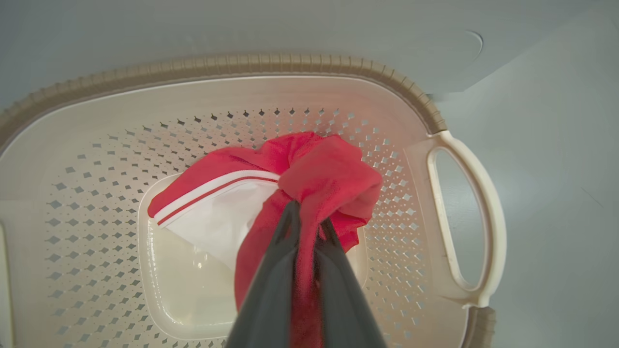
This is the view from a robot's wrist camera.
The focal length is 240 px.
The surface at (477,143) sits 13.4 inches from the camera.
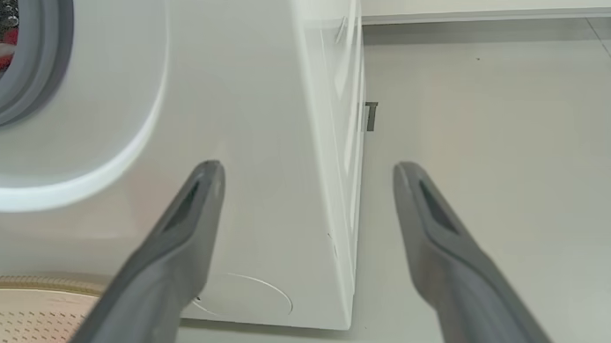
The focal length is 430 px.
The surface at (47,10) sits 9.8 inches from the camera.
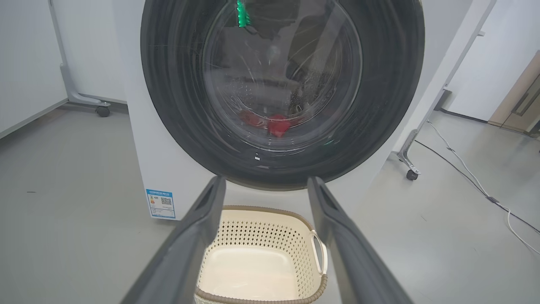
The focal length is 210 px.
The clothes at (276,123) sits 19.6 inches from the camera.
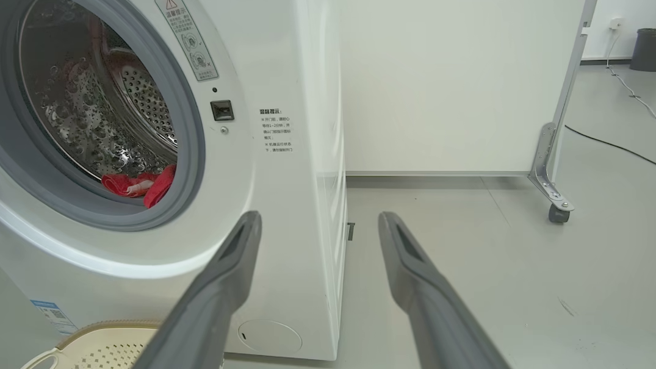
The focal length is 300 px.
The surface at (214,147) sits 13.2 inches from the camera.
